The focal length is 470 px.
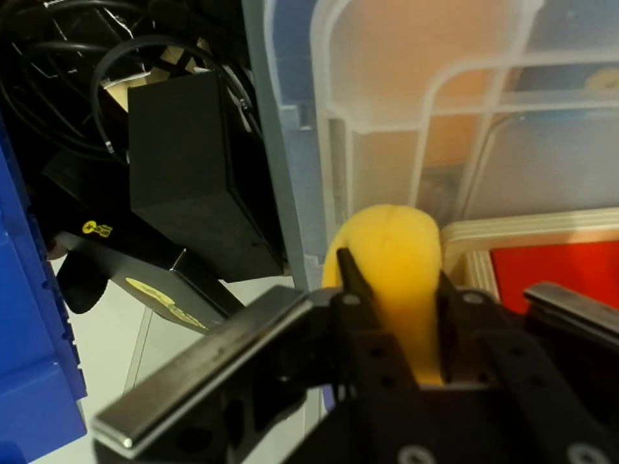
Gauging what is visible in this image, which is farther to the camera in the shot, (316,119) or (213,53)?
(213,53)

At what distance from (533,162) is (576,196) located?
27 millimetres

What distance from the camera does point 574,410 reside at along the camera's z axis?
0.078 m

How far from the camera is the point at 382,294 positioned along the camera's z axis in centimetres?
13.7

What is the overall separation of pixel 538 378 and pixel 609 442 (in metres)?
0.018

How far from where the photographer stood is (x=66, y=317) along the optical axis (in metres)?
0.402

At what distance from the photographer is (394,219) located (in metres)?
0.155

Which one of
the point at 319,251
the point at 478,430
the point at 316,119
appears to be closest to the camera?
the point at 478,430

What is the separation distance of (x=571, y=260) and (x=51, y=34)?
0.943 feet

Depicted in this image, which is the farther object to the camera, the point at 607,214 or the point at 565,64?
the point at 607,214

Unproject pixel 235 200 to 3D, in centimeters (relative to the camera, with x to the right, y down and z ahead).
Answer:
(-4.2, -1.7, 26.4)

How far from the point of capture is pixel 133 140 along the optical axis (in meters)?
0.273

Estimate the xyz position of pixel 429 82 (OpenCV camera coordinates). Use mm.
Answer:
(34, -43, 136)

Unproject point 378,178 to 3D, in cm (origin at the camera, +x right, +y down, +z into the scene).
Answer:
(2.5, -1.9, 16.9)

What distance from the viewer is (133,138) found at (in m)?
0.274

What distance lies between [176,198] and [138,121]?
57mm

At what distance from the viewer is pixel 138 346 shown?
3.641ft

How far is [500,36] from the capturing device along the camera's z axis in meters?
0.124

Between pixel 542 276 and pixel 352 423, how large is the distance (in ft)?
0.397

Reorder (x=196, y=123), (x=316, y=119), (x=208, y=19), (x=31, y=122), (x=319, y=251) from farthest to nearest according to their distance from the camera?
(x=31, y=122), (x=196, y=123), (x=208, y=19), (x=319, y=251), (x=316, y=119)

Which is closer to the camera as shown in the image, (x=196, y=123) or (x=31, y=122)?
(x=196, y=123)

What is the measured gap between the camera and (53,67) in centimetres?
28.1

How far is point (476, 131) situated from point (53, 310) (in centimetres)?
29.5
